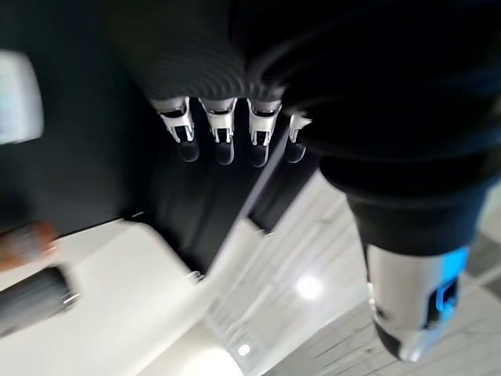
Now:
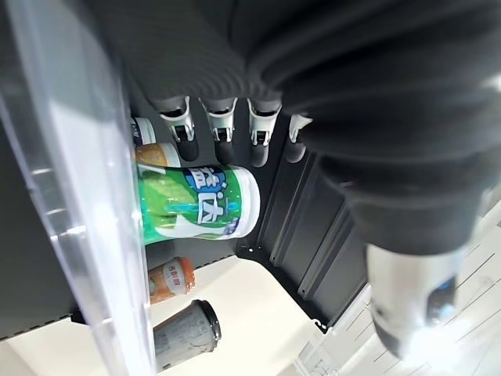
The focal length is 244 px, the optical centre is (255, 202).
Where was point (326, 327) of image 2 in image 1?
[204, 276]
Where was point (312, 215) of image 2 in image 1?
[190, 176]
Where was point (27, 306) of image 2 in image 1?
out of view
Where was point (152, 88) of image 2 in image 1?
on the gripper
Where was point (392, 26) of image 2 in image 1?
on the gripper
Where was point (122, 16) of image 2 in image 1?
on the gripper
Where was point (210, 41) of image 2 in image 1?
on the gripper
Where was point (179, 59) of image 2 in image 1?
on the gripper
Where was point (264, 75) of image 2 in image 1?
on the gripper
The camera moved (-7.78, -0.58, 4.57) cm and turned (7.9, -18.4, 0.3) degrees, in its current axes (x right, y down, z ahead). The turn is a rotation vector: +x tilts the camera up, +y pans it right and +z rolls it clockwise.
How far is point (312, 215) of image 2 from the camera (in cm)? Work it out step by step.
In image 1: (190, 176)
Lens distortion: small
With the camera's turn undone = (190, 176) rotated by (-7.9, 18.4, -0.3) degrees = (270, 210)
Parallax in x = 270 − 312 = -42 px
Pixels from centre = 270 − 255 = 15 px
Depth = (focal length × move right − pixels from centre × move ahead) / parallax = (244 × (-7.78) − 15 × 4.57) / (-42) = (-1898.32 − 68.55) / (-42) = -1966.87 / (-42) = 46.8 cm
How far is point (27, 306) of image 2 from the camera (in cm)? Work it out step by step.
In image 1: out of view, so can't triangulate
Depth ≈ 39.4 cm
